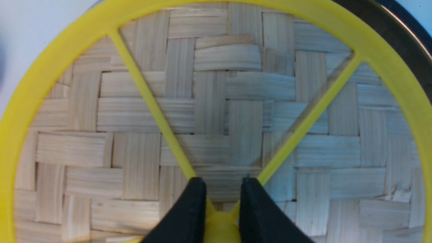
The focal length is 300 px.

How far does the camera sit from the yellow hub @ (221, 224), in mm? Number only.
110
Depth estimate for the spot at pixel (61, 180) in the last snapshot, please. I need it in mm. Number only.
120
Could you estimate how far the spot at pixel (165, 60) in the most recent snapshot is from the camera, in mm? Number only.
124
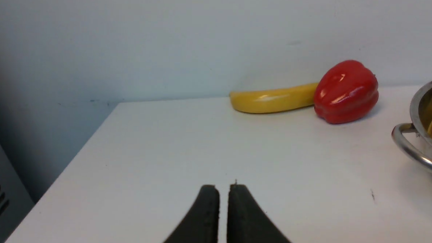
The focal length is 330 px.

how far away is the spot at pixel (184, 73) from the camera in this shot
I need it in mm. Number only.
585
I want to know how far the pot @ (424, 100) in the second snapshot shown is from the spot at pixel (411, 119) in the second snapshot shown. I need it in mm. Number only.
51
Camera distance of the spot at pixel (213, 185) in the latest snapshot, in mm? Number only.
394
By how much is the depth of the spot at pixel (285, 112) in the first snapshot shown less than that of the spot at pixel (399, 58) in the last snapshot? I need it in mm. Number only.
411
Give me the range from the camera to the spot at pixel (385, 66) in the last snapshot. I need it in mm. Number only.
542
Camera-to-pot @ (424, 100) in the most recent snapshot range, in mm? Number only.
372
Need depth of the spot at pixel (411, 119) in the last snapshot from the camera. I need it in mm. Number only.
340
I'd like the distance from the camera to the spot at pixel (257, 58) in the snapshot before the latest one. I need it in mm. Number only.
122
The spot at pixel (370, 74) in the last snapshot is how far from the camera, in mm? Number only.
458
